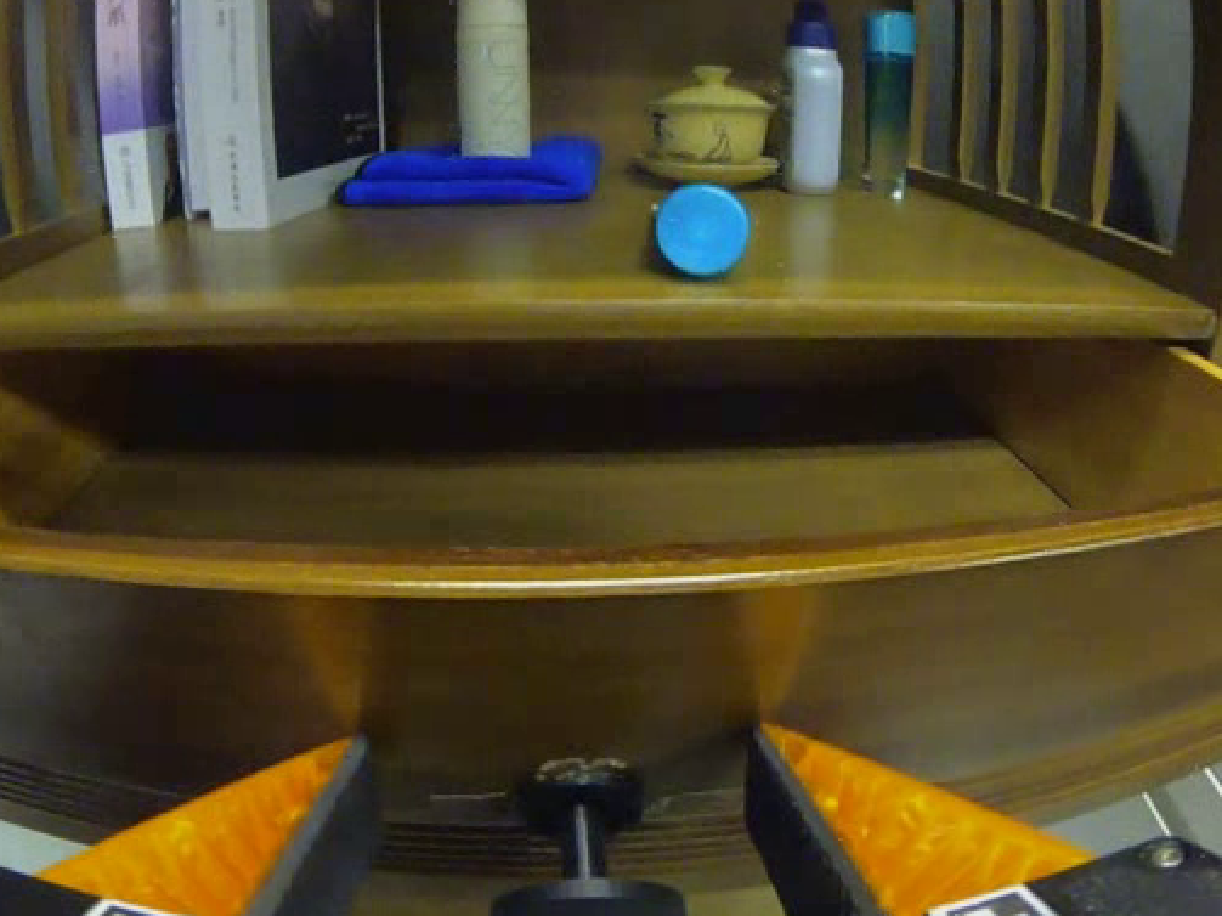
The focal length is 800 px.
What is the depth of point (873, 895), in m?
0.076
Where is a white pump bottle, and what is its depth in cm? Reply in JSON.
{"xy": [494, 47], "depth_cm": 42.2}
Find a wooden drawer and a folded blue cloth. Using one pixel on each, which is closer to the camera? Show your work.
Wooden drawer: at (552, 569), depth ~ 11.9 cm
Folded blue cloth: at (472, 173), depth ~ 40.5 cm
Compare the depths: 11.9 < 40.5
Answer: wooden drawer
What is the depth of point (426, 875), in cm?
14.5
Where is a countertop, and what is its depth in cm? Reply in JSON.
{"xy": [334, 290], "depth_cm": 25.4}
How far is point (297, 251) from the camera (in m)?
0.308
